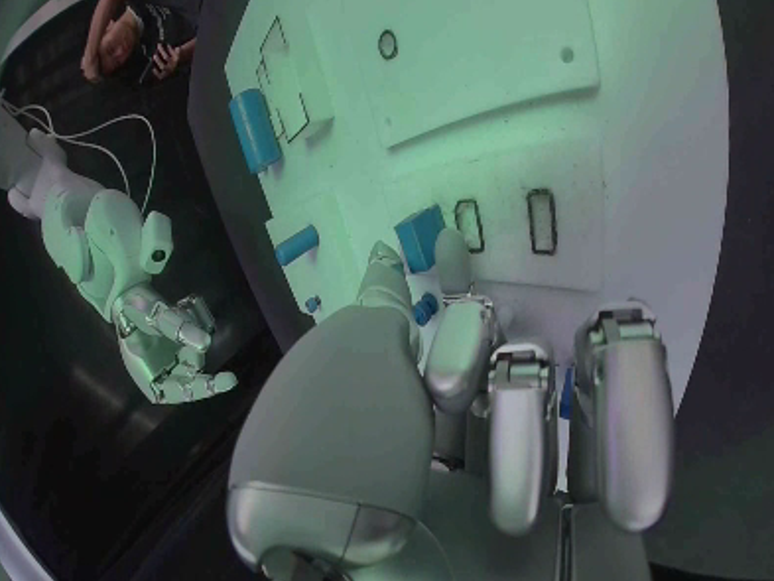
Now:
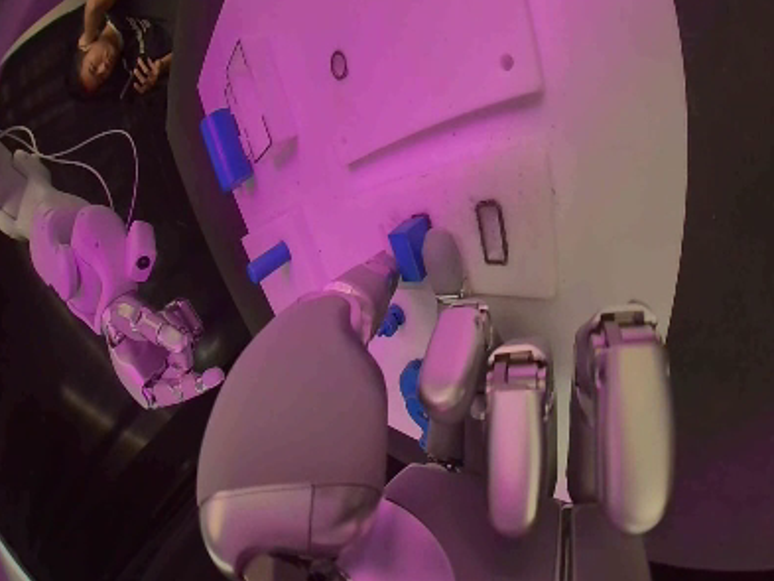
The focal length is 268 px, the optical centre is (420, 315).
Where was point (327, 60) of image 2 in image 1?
[376, 39]
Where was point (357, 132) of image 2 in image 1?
[404, 114]
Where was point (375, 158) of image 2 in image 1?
[420, 142]
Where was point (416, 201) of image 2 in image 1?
[463, 188]
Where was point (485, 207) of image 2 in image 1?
[537, 196]
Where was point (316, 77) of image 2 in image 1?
[361, 57]
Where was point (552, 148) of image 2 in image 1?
[604, 143]
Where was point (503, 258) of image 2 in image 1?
[551, 249]
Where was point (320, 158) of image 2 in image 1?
[358, 140]
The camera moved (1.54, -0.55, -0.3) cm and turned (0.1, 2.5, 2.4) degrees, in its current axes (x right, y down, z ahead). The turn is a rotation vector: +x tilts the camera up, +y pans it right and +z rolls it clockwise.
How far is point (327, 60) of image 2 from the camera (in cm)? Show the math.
Same point in image 1: (376, 39)
Lens distortion: too large to triangulate
Depth ≈ 11.0 cm
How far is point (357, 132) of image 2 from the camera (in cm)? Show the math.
Same point in image 1: (404, 114)
Lens distortion: too large to triangulate
Depth ≈ 12.3 cm
